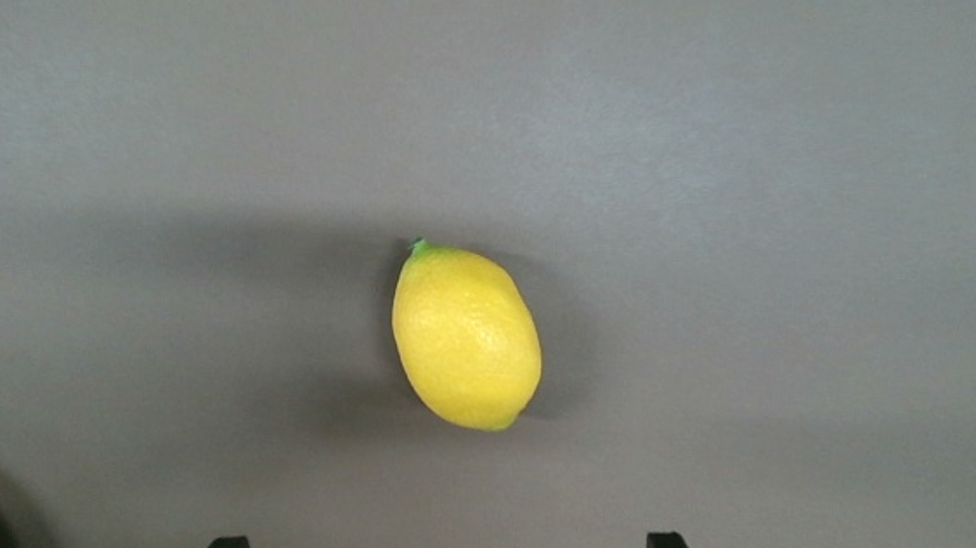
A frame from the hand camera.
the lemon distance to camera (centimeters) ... 28
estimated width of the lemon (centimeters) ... 7
